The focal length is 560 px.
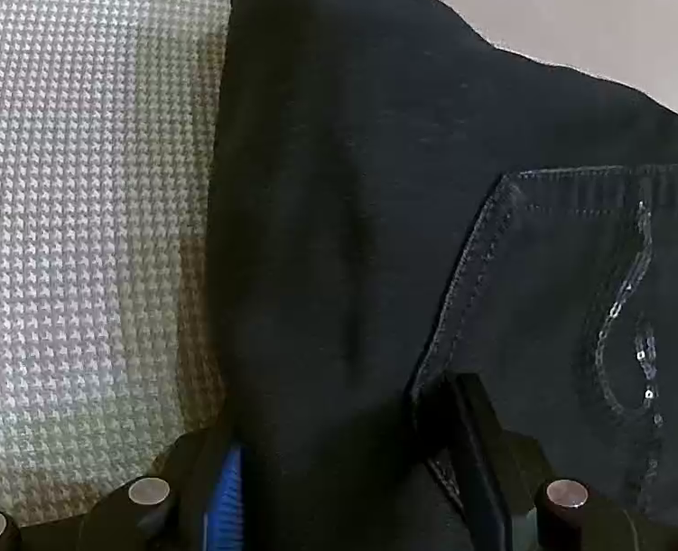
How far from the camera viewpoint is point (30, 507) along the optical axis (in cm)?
9.7

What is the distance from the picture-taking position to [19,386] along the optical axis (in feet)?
0.34

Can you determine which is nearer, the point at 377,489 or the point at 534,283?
the point at 377,489

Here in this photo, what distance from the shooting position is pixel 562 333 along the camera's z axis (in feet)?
0.45

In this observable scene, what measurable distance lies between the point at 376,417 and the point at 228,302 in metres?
0.04

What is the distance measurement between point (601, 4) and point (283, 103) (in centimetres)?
30.7

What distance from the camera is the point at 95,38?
140 millimetres

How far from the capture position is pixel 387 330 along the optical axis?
117 millimetres

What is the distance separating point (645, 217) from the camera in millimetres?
153

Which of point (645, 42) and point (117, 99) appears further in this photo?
point (645, 42)

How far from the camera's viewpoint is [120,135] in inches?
5.28

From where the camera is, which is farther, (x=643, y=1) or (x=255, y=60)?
(x=643, y=1)

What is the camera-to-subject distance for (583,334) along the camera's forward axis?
14.1cm

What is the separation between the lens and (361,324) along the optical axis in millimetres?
115

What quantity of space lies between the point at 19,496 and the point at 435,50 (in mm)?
144

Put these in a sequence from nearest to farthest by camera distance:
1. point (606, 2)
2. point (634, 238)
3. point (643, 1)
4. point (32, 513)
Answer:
point (32, 513)
point (634, 238)
point (606, 2)
point (643, 1)

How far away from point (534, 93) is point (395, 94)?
4.7 centimetres

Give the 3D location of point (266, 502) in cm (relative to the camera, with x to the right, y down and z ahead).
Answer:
(-1.4, 4.5, 10.3)

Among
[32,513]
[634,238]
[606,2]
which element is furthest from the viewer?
[606,2]

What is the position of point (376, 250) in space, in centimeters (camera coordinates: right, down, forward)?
(0.8, -0.5, 11.8)

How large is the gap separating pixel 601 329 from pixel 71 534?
138 mm

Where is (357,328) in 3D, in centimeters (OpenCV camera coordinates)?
(0.4, 1.1, 11.5)
